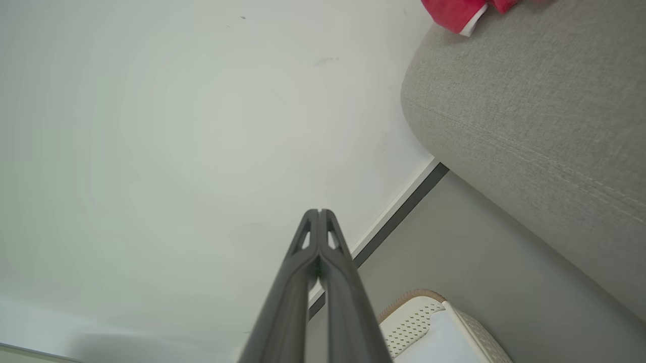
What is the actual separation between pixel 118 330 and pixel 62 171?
626mm

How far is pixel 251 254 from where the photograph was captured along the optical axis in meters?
0.736

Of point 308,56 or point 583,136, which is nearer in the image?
point 583,136

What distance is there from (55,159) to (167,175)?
0.768 ft

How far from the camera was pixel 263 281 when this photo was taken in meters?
0.803

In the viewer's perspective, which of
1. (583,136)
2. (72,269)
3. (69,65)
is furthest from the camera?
(72,269)

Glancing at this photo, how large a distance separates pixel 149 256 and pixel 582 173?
0.869 meters

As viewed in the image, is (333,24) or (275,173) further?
(275,173)

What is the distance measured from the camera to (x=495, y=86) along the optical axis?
22.0 cm

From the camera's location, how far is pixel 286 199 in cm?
65.5

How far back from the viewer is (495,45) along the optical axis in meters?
0.227

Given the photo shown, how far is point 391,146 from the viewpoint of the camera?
24.25 inches

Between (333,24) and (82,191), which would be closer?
(333,24)

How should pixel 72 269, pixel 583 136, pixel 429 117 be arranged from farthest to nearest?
pixel 72 269
pixel 429 117
pixel 583 136

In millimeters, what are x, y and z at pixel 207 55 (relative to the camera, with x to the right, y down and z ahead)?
(-215, -280, 461)

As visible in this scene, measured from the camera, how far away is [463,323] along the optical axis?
32.9 centimetres

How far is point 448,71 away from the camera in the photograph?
28.4cm

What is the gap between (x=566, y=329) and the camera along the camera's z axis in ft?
1.137

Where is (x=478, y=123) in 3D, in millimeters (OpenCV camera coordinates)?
(158, -78, 239)

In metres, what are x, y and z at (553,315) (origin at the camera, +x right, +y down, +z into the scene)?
(0.373, 0.183, 0.368)

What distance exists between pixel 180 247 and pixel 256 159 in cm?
35.1

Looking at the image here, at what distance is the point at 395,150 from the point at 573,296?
17.22 inches

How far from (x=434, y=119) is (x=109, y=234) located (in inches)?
31.42
